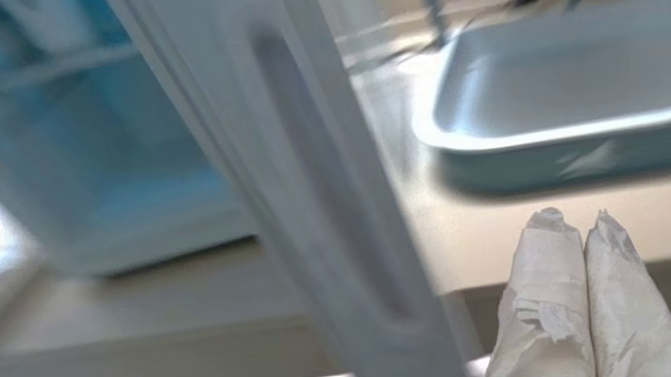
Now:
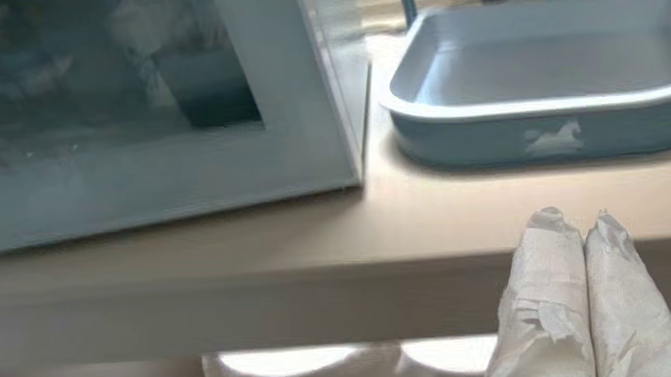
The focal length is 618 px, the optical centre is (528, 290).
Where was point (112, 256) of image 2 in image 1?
[195, 300]
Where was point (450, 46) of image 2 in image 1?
[482, 71]
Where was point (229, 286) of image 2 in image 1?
[301, 323]
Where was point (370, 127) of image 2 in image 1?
[411, 160]
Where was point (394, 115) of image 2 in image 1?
[433, 149]
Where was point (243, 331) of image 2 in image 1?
[314, 359]
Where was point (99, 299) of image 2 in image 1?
[188, 340]
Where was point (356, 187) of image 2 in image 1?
[405, 218]
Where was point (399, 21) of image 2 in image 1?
[430, 37]
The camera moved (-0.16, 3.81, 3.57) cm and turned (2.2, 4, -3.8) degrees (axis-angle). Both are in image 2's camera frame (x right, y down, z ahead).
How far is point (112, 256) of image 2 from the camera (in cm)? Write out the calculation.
Same point in image 1: (195, 300)
Lens distortion: small
With the camera's turn undone = (195, 300) rotated by (-2.2, -4, 3.8) degrees = (136, 300)
Parallax in y = 300 - 256 = 44 px
Pixels from centre = 300 - 290 = 10 px
Depth = (focal length * move down - pixels from centre * move ahead) / parallax = (618 * 3.81 - 10 * 3.57) / 44 = (2354.58 - 35.7) / 44 = 2318.88 / 44 = 52.7 cm
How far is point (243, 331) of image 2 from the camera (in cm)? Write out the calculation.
Same point in image 1: (314, 359)
Lens distortion: small
With the camera's turn undone = (314, 359) rotated by (-2.2, -4, 3.8) degrees = (258, 369)
Parallax in y = 369 - 331 = 38 px
Pixels from centre = 369 - 290 = 79 px
Depth = (focal length * move down - pixels from centre * move ahead) / parallax = (618 * 3.81 - 79 * 3.57) / 38 = (2354.58 - 282.03) / 38 = 2072.55 / 38 = 54.5 cm
